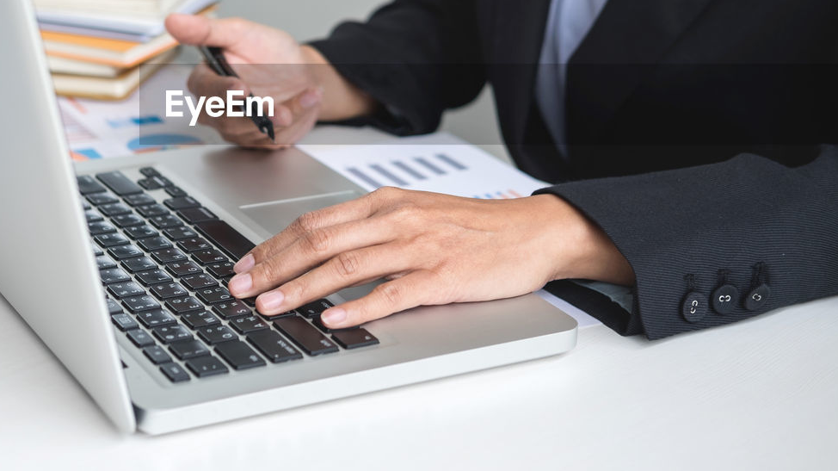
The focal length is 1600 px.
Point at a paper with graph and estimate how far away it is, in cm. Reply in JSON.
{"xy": [435, 176], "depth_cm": 89.2}
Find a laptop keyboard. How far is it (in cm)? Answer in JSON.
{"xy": [190, 282], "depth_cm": 71.0}
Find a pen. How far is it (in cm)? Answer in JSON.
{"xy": [228, 71], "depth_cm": 91.6}
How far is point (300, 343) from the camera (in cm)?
67.0
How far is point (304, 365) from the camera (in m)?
0.658
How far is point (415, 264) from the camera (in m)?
0.715
